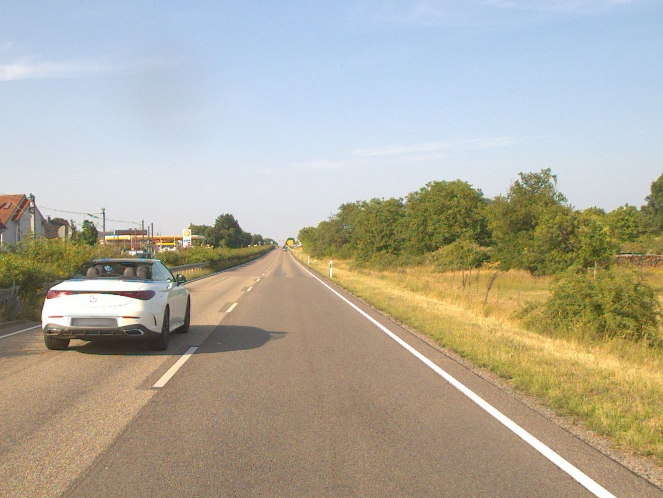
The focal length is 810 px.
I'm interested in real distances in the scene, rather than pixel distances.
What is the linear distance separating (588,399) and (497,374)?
2033mm

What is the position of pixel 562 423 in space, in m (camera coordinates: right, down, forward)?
(2.12, 1.54, 7.58)

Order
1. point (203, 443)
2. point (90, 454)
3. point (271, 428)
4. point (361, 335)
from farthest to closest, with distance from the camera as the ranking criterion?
point (361, 335)
point (271, 428)
point (203, 443)
point (90, 454)

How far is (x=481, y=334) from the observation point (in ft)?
52.2

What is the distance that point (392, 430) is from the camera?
7117 millimetres

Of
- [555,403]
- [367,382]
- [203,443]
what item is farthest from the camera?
[367,382]

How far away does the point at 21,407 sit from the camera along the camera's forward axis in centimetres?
789

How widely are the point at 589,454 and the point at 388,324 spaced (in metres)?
11.1

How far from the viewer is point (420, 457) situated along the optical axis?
241 inches

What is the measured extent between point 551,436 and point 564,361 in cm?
522

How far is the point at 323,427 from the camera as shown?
7135 millimetres

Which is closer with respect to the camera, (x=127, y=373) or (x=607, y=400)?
(x=607, y=400)

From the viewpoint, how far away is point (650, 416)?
25.7ft

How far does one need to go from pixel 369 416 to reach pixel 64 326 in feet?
15.8

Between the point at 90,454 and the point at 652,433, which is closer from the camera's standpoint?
the point at 90,454

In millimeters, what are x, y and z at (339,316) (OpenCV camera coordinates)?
(182, 1537, 19502)

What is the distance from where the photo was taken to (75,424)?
7.14m

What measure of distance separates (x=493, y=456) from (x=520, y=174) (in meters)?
52.8

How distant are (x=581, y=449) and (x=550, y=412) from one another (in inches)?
75.4

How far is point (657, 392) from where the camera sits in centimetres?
977

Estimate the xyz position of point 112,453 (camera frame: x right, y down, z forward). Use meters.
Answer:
(-1.66, 1.47, 6.10)

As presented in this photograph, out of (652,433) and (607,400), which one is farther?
(607,400)

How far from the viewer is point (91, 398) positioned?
27.4ft
